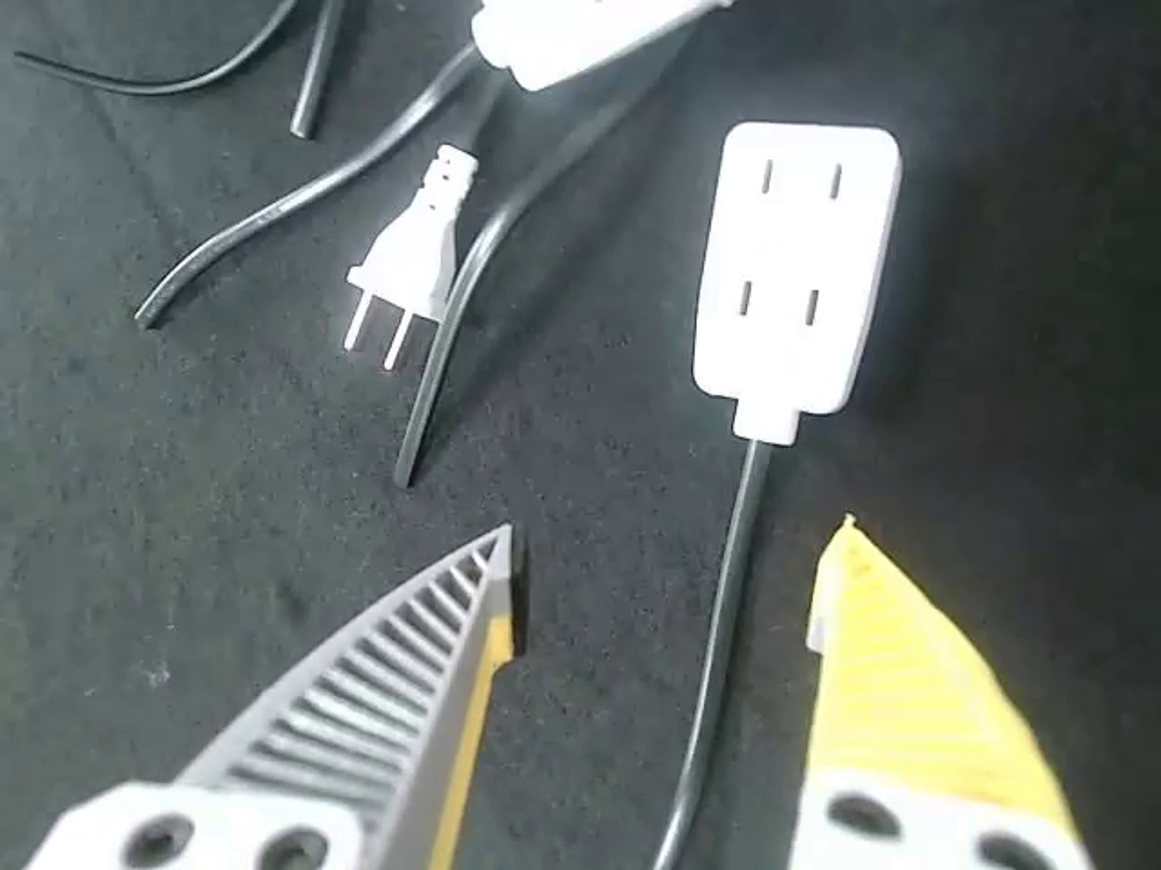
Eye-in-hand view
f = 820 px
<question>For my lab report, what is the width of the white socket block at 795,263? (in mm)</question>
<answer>Around 31 mm</answer>
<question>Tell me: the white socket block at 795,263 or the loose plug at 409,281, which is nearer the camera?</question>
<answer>The white socket block</answer>
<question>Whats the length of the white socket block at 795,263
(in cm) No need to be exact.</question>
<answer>Around 6 cm</answer>
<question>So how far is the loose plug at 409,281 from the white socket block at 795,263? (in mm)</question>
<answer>Around 86 mm</answer>
